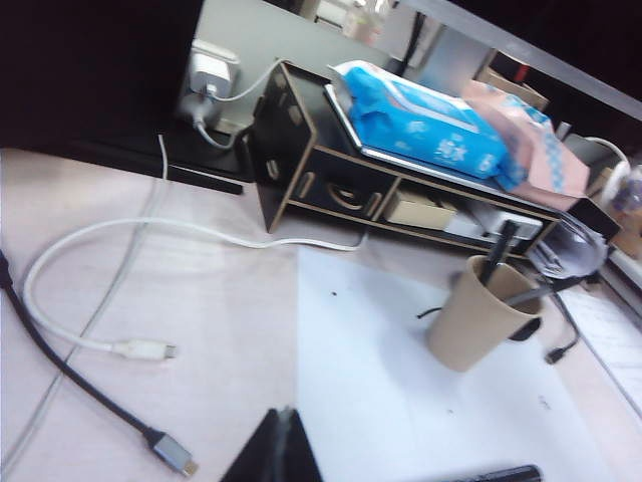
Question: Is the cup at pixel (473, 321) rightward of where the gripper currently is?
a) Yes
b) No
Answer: a)

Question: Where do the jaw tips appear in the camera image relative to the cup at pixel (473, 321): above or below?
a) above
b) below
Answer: b)

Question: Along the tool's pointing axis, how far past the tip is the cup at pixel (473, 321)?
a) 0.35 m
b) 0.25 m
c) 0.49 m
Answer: b)

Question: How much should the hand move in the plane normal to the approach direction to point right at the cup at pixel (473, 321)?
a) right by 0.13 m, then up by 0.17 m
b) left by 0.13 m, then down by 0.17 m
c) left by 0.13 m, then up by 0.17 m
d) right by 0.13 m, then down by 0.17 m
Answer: d)

